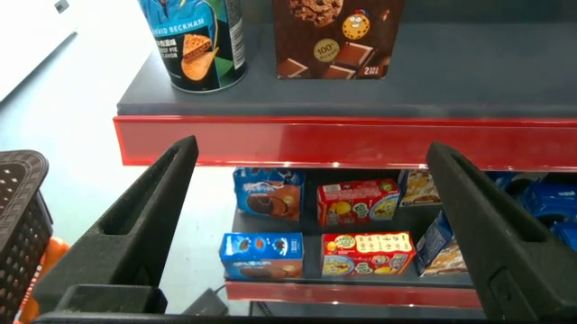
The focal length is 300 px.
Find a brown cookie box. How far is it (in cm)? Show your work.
Pixel: (335, 36)
Edge pixels: (275, 39), (395, 39)
Apparent span = 395 - 275 = 120 px
Real span: about 8.4 cm
Distance from the camera = focal length * real span / apparent span = 300 * 8.4 / 120 = 21.0 cm
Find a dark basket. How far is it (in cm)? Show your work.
Pixel: (22, 225)
Edge pixels: (26, 150), (26, 292)
Apparent span = 292 - 150 = 142 px
Real span: about 12.9 cm
Distance from the camera = focal length * real span / apparent span = 300 * 12.9 / 142 = 27.3 cm
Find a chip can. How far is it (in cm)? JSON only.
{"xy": [194, 40], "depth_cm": 19.8}
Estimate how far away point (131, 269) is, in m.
0.074
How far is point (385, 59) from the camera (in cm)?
21.8
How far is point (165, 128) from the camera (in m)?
0.218
